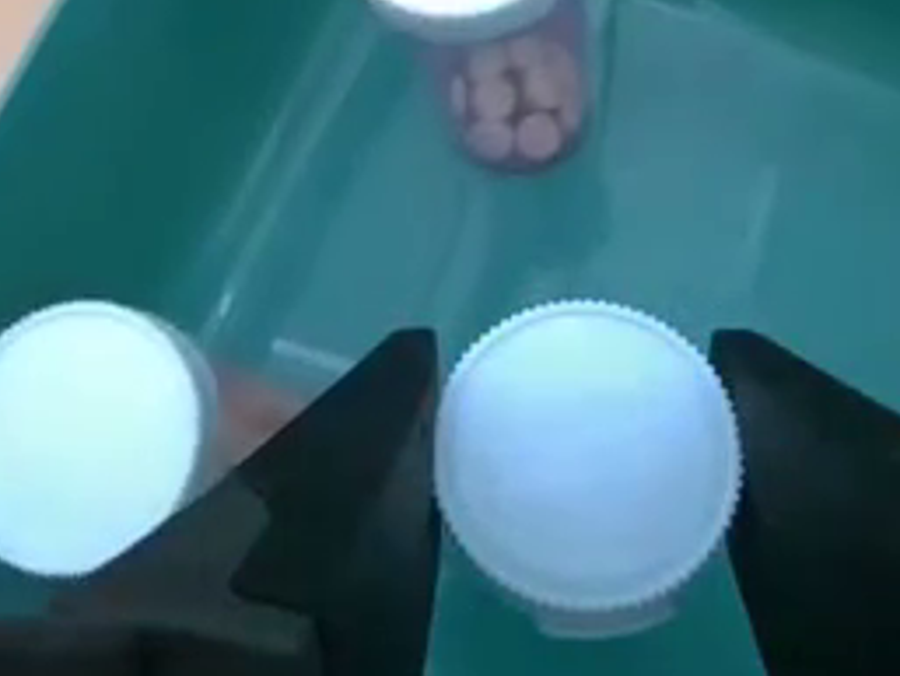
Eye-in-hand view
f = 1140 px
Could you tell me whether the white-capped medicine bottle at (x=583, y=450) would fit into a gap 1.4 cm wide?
No

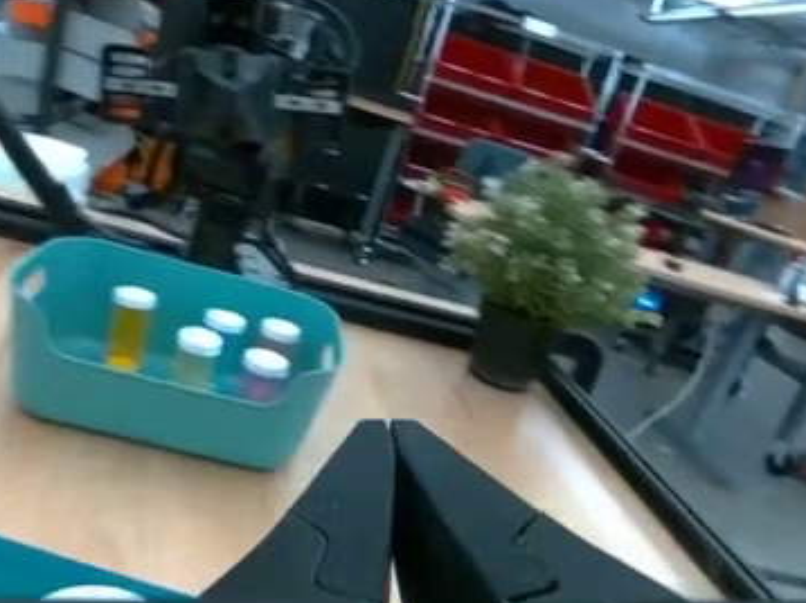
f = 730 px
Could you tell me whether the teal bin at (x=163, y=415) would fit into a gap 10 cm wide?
No

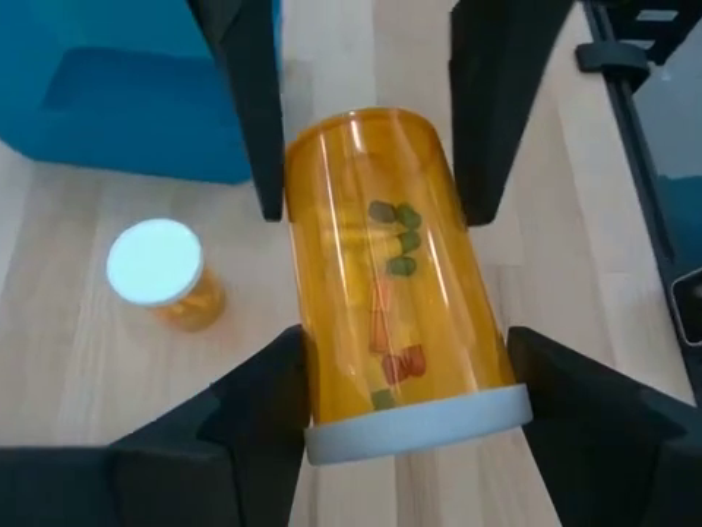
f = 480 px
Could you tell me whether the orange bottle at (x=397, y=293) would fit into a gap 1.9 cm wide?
No

